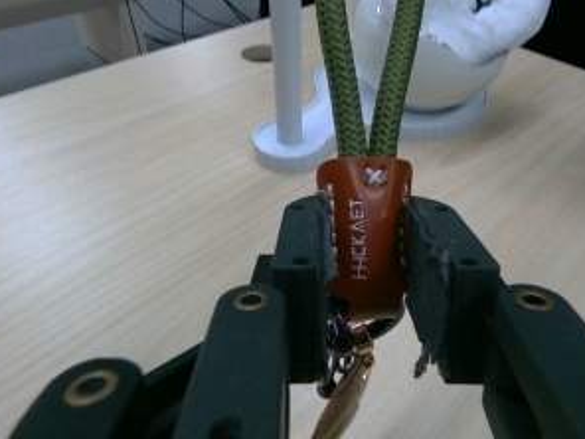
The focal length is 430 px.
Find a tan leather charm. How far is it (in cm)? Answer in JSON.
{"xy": [364, 182], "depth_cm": 9.0}
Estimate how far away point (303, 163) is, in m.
0.328
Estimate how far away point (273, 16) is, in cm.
27.4
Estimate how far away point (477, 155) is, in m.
0.360
